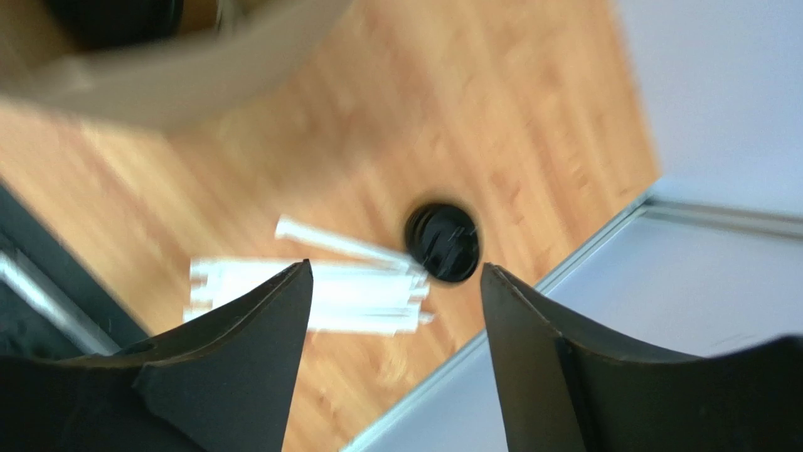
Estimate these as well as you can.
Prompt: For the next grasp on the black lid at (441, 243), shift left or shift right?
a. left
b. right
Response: b.

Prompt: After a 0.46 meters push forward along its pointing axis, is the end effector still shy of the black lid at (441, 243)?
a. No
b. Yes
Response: a.

